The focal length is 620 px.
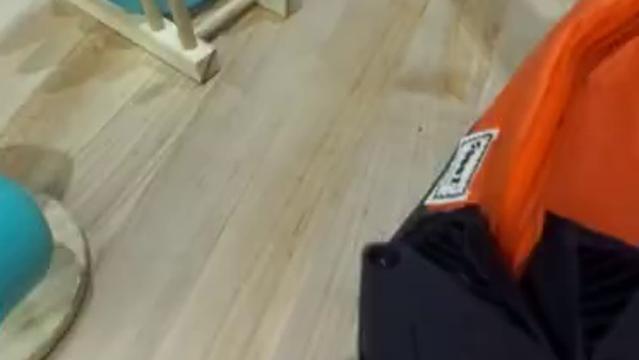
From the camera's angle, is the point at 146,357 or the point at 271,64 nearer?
the point at 146,357

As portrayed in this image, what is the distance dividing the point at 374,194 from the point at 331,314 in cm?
6.2

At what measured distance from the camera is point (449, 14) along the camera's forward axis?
14.29 inches

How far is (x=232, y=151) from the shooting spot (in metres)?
0.312

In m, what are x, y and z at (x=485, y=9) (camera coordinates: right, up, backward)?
(0.098, 0.101, -0.363)

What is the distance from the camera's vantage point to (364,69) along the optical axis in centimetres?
34.0

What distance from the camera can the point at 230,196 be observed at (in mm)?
296

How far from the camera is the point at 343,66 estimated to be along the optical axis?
342mm

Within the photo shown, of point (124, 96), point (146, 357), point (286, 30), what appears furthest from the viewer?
point (286, 30)

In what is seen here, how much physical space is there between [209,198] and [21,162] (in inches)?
3.91

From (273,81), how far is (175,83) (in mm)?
53

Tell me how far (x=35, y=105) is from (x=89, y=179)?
6.3 centimetres

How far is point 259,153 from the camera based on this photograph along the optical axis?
310 mm

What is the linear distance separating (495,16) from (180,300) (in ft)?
0.779

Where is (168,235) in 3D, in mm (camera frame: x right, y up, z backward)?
(-68, -25, -286)

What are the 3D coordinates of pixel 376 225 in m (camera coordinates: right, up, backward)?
(0.026, -0.021, -0.282)

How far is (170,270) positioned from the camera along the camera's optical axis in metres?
0.275

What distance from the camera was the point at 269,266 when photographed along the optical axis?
0.897 feet

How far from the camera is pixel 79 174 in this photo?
309mm

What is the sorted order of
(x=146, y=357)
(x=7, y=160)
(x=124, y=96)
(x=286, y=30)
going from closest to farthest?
(x=146, y=357)
(x=7, y=160)
(x=124, y=96)
(x=286, y=30)

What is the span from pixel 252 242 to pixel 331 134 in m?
0.071

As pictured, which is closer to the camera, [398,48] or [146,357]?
[146,357]

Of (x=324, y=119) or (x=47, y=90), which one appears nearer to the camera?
(x=324, y=119)
